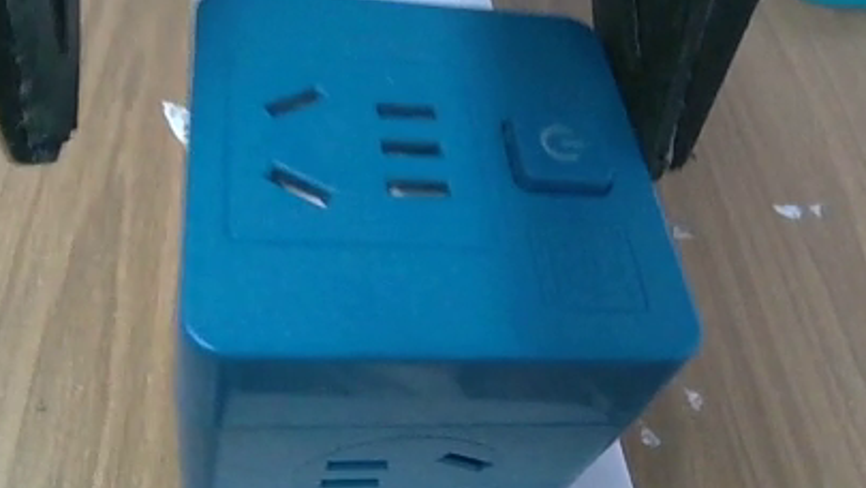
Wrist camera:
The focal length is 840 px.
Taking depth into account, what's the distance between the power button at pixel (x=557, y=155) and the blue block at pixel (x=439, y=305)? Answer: Just about 2.8 cm.
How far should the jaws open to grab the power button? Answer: About 1.3 cm, judging by the image.
